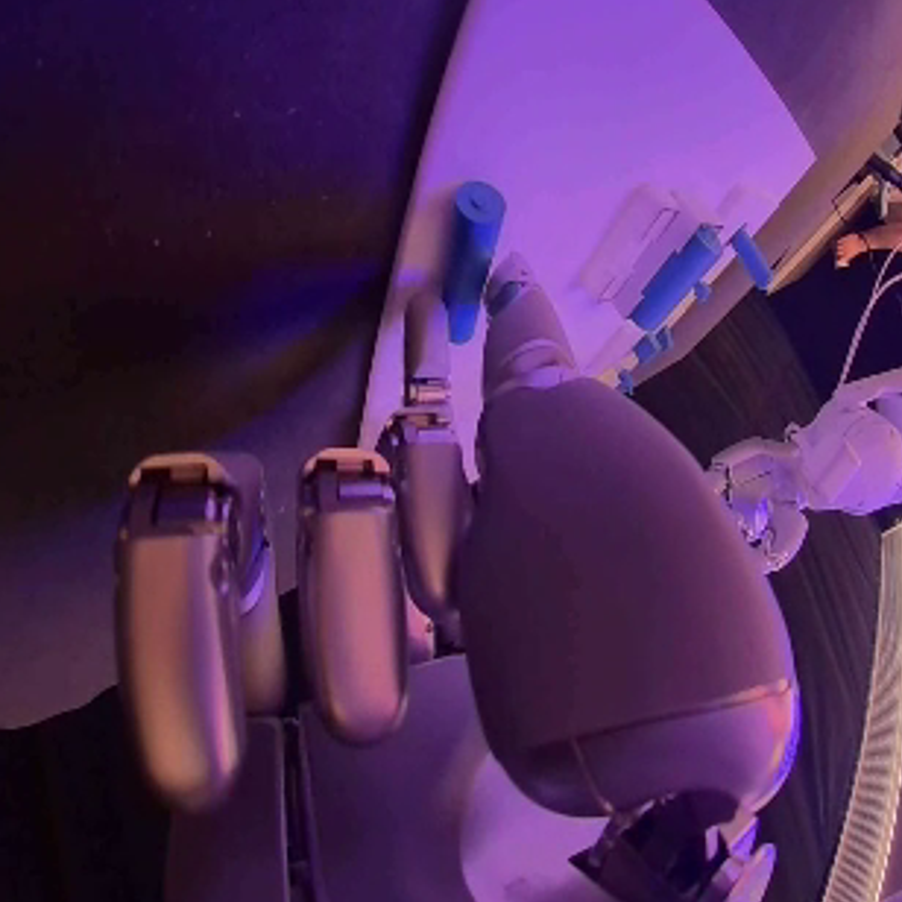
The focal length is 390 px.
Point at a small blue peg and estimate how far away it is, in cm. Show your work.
Pixel: (472, 253)
Edges: (459, 344), (483, 182)
Size in the image = sqrt((483 - 459)^2 + (344 - 182)^2) = 164 px
Real size: about 5.0 cm
Distance = focal length * real size / size in the image = 390 * 5.0 / 164 = 11.9 cm
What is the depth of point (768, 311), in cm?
205.7
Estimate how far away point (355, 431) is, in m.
0.176
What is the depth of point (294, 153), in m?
0.067
